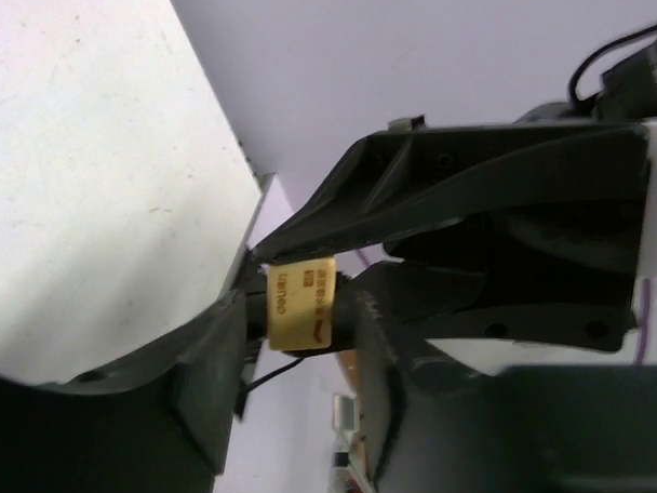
Query: I want to know how far the point at column 283, row 385 is from the camera. Round it. Use a full sentence.
Result: Along the camera's viewing axis, the point at column 283, row 385 is 26 in out.
Query: Which is the closer of the two, the point at column 510, row 322 or the point at column 264, row 195? Use a full sentence.
Result: Comparing how far the point at column 510, row 322 and the point at column 264, row 195 are from the camera, the nearer is the point at column 510, row 322.
Query: What distance separates the point at column 448, row 198 from the camera? Round it. Use a full sentence.
Result: In this image, the depth of the point at column 448, row 198 is roughly 5 in.
Query: distance between the point at column 264, row 195 and the point at column 283, row 385? Round it. Use a full sentence.
Result: The direct distance between the point at column 264, row 195 and the point at column 283, row 385 works out to 12 in.
Query: What's the depth of the point at column 215, row 128 in this frame? Round it. Use a full sentence.
Result: In camera coordinates, the point at column 215, row 128 has a depth of 23 in.
Query: I'd like the distance from the camera to the point at column 532, row 53. Round it. Use a full sentence.
Result: The point at column 532, row 53 has a depth from the camera of 23 in.
